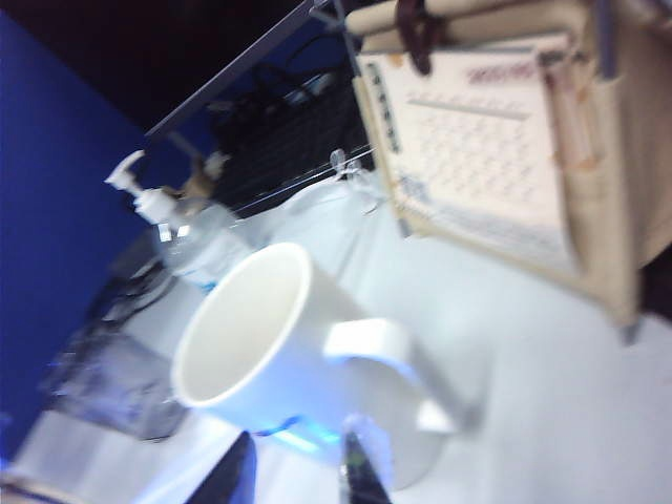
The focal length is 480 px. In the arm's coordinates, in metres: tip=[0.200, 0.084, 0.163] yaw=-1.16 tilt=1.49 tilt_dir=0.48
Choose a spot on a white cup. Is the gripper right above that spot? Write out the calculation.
White cup: pixel (285, 348)
Where the gripper would land: below the image
Error right in the image ≈ -0.042 m
Error up in the image ≈ 0.066 m
Image right, in the arm's axes = (cos(yaw), sin(yaw)) = (cos(-1.16), sin(-1.16)) = (0.399, -0.917)
Image up, in the arm's axes = (-sin(yaw), cos(yaw)) = (0.917, 0.399)
Move = error right × image right + error up × image up = -0.042 × (0.399, -0.917) + 0.066 × (0.917, 0.399) = (0.044, 0.065) m
Target = tip + move = (0.200, 0.084) + (0.044, 0.065) = (0.244, 0.149) m
Distance to move = √(0.044² + 0.065²) = 0.078 m
Lined up (within 0.02 m)? 0.078 ≥ 0.02, so no
